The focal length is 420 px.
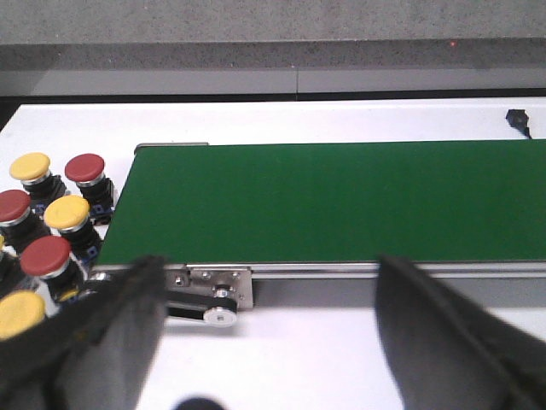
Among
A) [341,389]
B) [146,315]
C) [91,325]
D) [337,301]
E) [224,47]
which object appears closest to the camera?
[91,325]

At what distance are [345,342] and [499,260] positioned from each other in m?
0.14

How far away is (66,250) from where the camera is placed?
0.35m

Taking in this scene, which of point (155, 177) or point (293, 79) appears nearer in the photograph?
point (155, 177)

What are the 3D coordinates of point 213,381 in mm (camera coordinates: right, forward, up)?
(-49, 343, -159)

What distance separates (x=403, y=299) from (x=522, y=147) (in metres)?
0.40

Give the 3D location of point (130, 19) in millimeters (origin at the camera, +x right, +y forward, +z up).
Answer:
(-205, 602, 238)

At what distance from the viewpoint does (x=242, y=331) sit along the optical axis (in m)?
0.37

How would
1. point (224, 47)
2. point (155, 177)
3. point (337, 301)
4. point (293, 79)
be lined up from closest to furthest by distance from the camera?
point (337, 301) < point (155, 177) < point (224, 47) < point (293, 79)

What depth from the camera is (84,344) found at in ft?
0.23

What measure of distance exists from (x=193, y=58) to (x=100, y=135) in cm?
16.4

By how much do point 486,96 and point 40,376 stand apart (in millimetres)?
665

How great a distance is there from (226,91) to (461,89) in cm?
34.0

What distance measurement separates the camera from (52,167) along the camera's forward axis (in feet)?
1.73

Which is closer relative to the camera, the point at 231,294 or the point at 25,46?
the point at 231,294

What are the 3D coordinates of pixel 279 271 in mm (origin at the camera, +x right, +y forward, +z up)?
(5, 343, -70)

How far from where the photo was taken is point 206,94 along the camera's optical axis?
621 millimetres

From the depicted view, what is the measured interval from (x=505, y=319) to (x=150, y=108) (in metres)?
0.51

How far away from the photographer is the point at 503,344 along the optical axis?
70mm

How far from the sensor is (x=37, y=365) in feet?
0.20

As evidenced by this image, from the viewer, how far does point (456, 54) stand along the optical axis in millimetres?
552

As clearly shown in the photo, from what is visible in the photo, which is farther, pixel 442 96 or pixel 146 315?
pixel 442 96

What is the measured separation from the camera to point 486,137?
54.0 cm
